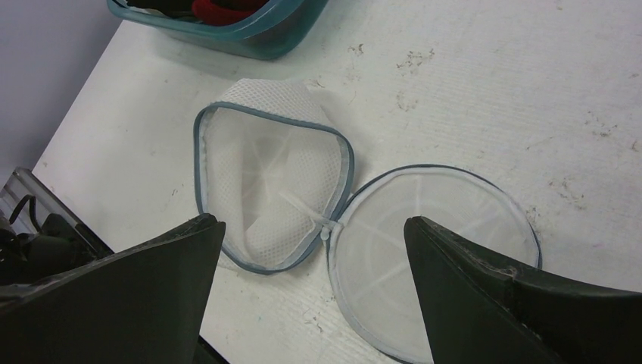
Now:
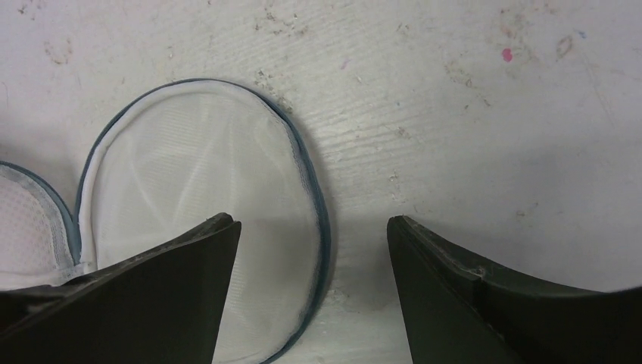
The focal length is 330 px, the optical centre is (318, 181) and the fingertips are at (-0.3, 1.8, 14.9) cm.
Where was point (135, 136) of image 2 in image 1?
[424, 182]
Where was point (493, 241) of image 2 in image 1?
out of view
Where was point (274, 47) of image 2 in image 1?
[554, 202]
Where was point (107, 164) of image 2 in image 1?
[395, 181]
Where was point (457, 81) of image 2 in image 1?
out of view
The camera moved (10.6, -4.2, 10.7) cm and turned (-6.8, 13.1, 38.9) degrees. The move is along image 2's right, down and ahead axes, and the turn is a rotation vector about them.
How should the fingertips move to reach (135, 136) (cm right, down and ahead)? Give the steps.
Match in image 1: (424, 182)
Lens distortion: small
Corrected for the turn = (424, 182) rotated by (6.8, -13.1, -38.9) degrees = (317, 105)
Disparity in x = 317 - 135 = 182 px
Pixels from centre = 317 - 318 = -1 px
Depth = (focal length * move right - pixels from centre * move ahead) / disparity = (330 * 10.6 - (-1) * 10.7) / 182 = (3498 - (-10.7)) / 182 = 3508.7 / 182 = 19.3 cm
Right of the camera = (x - centre x) * depth / focal length = (135 - 318) * 19.3 / 330 = -10.7 cm
Down from the camera = (y - centre y) * depth / focal length = (136 - 181) * 19.3 / 330 = -2.6 cm
From the fingertips = (right, down, depth) - fingertips = (-10.7, -2.6, 19.3) - (-0.3, 1.8, 14.9) = (-10.4, -4.4, 4.4) cm
Between the fingers? no
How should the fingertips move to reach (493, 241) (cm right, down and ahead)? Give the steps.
Match in image 1: out of view, so can't triangulate
Depth ~ 14.0 cm
Right of the camera = (x - centre x) * depth / focal length = (493 - 318) * 14.0 / 330 = 7.4 cm
Down from the camera = (y - centre y) * depth / focal length = (241 - 181) * 14.0 / 330 = 2.5 cm
From the fingertips = (right, down, depth) - fingertips = (7.4, 2.5, 14.0) - (-0.3, 1.8, 14.9) = (7.7, 0.7, -0.9) cm
Between the fingers? no
